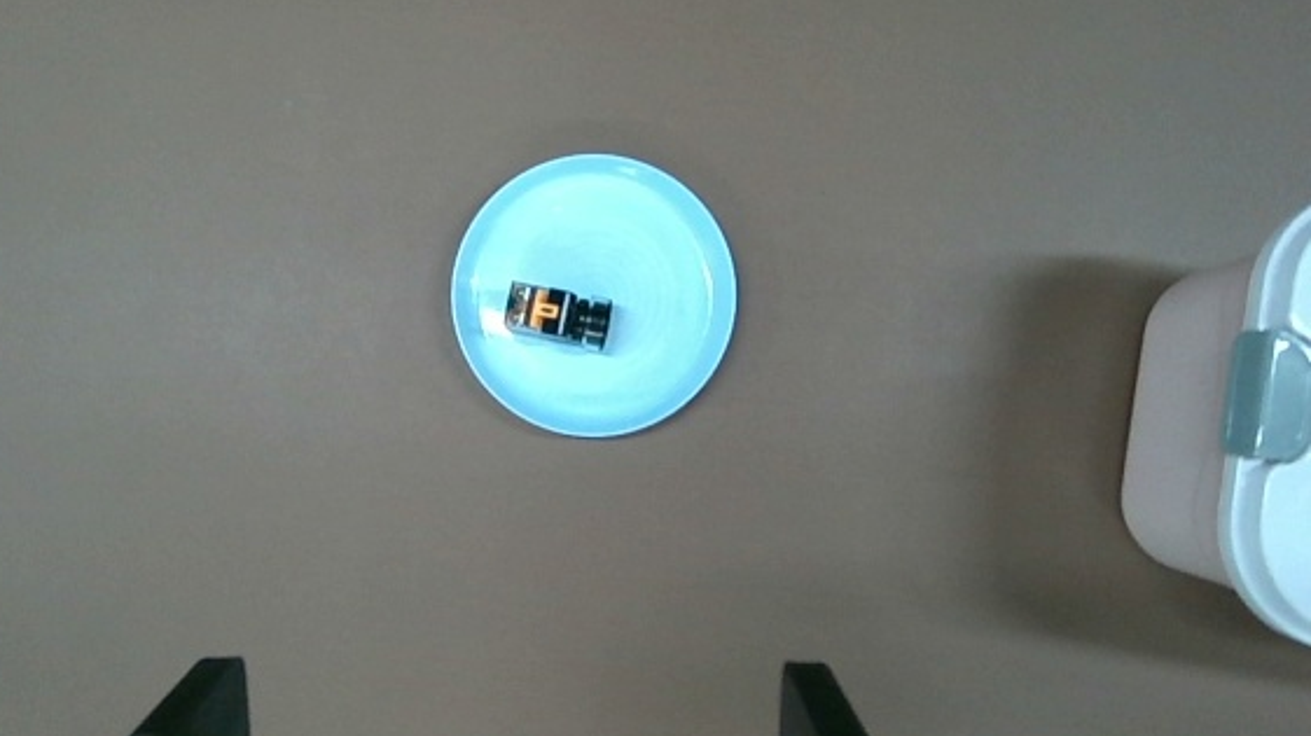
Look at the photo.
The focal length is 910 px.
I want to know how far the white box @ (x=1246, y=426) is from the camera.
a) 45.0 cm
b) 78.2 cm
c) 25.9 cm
a

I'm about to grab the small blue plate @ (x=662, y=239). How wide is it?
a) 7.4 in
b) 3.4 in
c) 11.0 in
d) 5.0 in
a

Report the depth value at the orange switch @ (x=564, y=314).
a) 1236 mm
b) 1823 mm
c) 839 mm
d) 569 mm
d

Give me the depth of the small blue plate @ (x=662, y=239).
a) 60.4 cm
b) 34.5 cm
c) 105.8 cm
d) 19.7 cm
a

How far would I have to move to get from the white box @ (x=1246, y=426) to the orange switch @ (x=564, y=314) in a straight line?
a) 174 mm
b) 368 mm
b

